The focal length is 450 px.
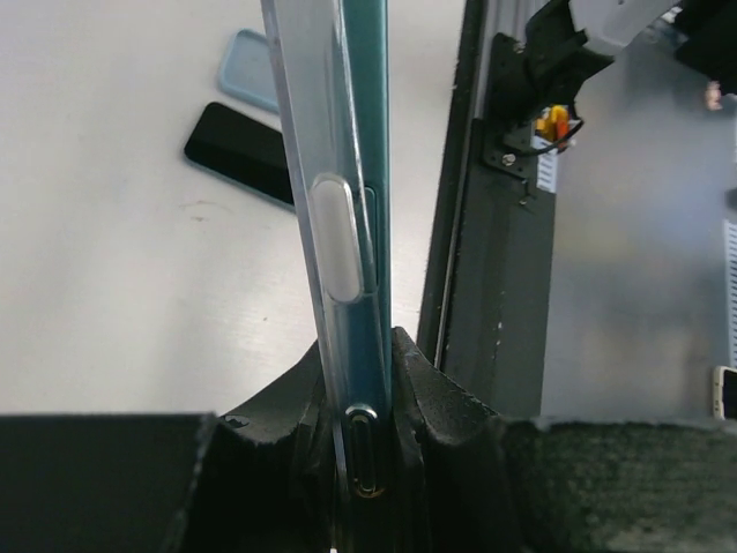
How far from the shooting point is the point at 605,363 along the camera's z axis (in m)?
0.549

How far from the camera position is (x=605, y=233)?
0.592 metres

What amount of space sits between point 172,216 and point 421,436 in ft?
1.294

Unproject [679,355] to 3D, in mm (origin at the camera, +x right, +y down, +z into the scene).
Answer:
(416, 105, 597)

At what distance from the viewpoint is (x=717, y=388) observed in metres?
0.600

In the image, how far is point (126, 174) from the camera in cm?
40.0

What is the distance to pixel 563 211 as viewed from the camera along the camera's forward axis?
573 mm

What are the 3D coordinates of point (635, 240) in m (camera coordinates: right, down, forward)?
(0.363, -0.049, 0.610)

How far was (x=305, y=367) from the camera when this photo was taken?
104mm

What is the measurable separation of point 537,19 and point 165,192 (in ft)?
1.333

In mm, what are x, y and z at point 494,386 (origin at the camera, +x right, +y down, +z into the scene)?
(137, 119, 488)

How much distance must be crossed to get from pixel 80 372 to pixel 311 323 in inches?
7.62

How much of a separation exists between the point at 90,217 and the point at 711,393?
2.498 ft

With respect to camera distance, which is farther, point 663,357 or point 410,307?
point 663,357

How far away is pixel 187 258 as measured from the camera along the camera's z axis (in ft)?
1.329

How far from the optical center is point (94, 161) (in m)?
0.393

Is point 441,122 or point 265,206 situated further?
point 441,122

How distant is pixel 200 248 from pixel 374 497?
14.33 inches

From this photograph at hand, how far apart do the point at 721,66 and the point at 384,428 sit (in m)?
0.895

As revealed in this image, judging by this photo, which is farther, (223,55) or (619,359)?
(619,359)

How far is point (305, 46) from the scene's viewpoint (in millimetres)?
61

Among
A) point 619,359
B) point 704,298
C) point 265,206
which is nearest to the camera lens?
point 265,206

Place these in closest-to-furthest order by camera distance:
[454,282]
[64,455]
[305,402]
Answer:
1. [64,455]
2. [305,402]
3. [454,282]
